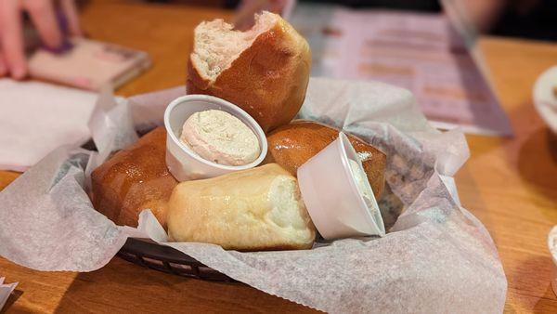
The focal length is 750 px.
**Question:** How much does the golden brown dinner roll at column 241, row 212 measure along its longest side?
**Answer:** 7.7cm

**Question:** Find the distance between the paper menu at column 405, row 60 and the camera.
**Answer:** 78.6cm

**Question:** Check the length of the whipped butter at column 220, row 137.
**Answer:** 4.8cm

